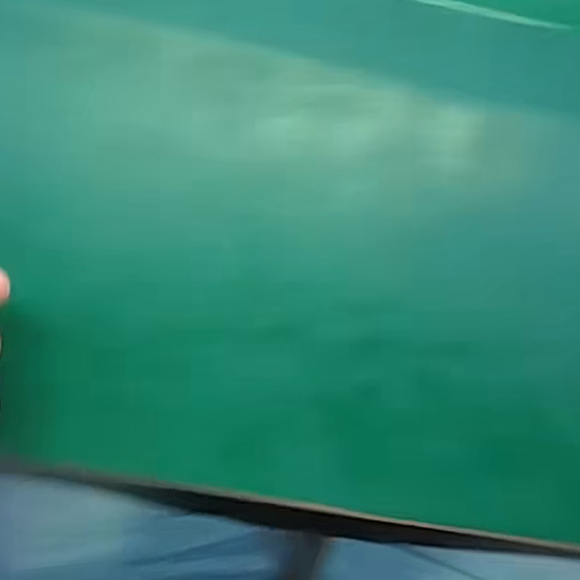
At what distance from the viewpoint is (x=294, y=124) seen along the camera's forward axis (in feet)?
1.118

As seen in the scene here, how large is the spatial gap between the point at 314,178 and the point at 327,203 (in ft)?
0.055

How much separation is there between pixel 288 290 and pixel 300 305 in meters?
0.011

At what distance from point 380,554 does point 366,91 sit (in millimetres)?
324

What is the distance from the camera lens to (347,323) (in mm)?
347

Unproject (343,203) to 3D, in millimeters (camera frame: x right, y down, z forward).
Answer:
(30, -51, 345)

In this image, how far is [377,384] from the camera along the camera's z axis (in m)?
0.341

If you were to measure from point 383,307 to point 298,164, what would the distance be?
9.6 centimetres

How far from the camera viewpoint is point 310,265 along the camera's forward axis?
35.1 centimetres

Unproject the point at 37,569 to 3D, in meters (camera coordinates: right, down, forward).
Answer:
(-0.165, 0.180, 0.391)

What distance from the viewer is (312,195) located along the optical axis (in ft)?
1.142

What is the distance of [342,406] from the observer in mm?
342

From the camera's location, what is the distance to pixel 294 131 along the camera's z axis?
342 mm

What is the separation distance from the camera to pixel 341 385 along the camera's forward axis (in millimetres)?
343

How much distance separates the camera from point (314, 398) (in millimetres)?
345

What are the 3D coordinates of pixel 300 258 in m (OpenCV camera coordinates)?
(0.005, -0.020, 0.352)
